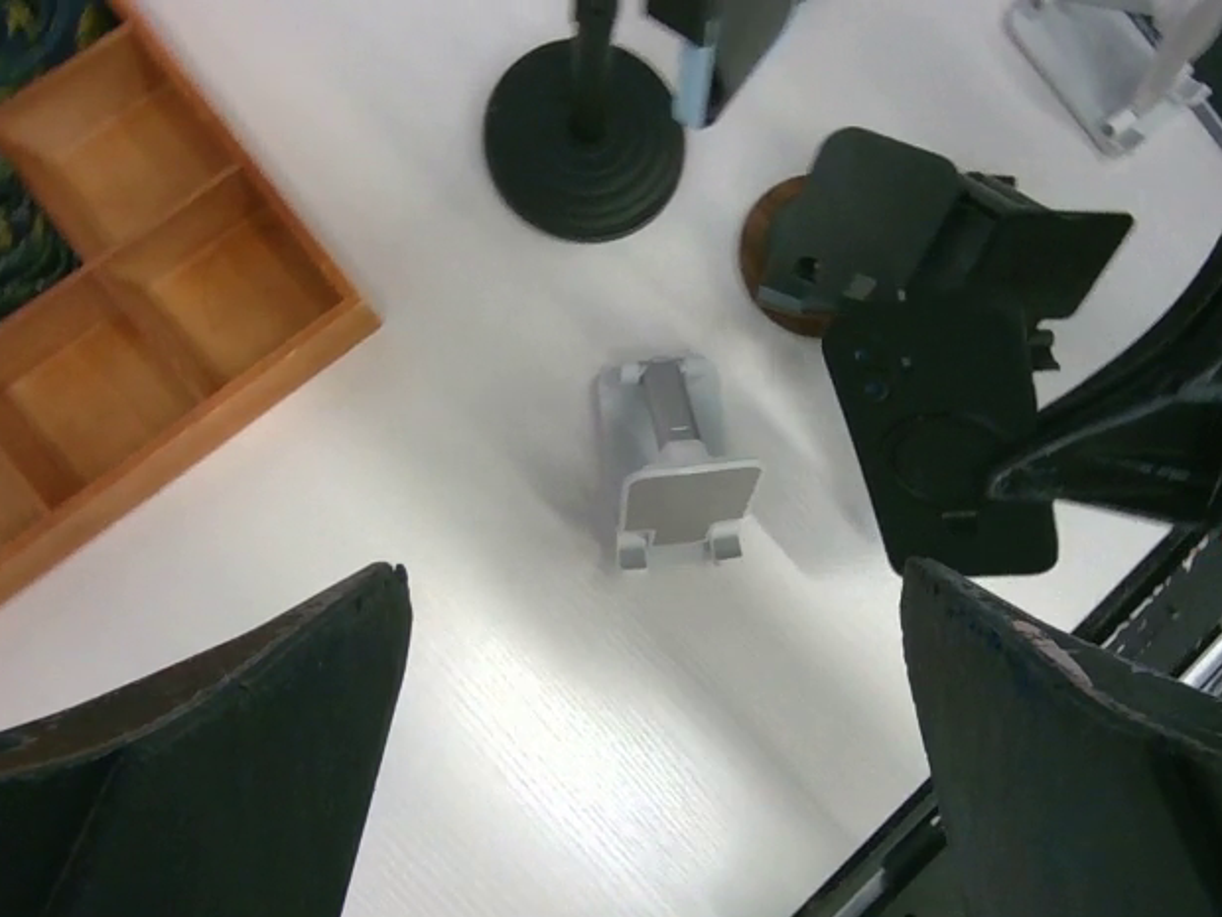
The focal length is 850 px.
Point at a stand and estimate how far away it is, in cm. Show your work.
Pixel: (582, 127)
Edges: (531, 52), (635, 229)
Span in the image = √((635 - 531)² + (229 - 52)²) = 205 px
Actual span ≈ 11.0 cm
Distance from the camera = focal length · actual span / span in the image = 850 · 11.0 / 205 = 45.6 cm
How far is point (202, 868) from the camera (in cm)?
8.2
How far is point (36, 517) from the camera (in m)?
0.425
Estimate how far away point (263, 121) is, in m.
0.455
